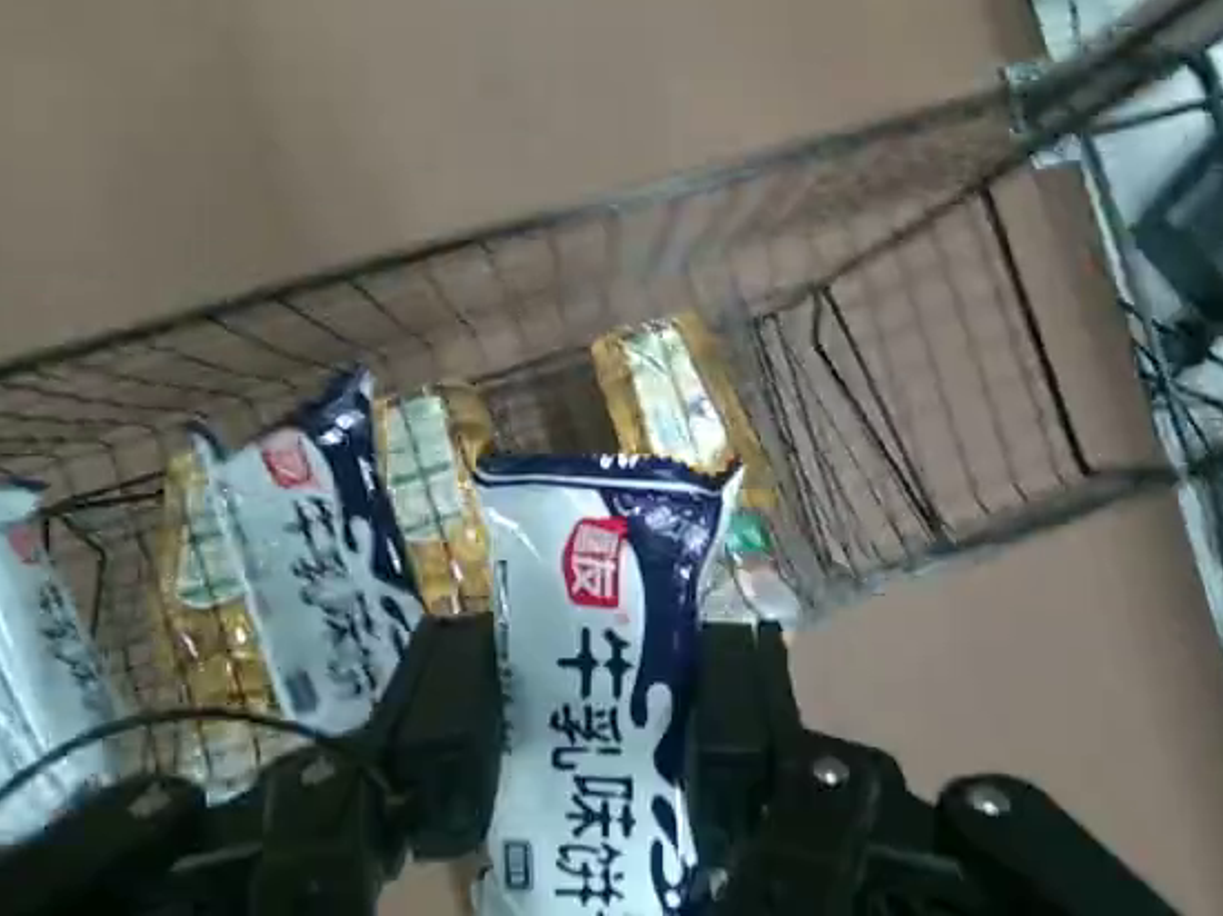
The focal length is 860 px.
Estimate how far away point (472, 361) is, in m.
0.586
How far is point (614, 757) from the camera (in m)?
0.121
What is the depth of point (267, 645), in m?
0.212
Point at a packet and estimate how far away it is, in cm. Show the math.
Position in the image: (305, 514)
Edge pixels: (243, 581), (399, 536)
Apparent span = √((399 - 243)² + (581 - 536)²) = 162 px
Physical span ≈ 3.9 cm
Depth = focal length × physical span / apparent span = 860 × 3.9 / 162 = 20.7 cm
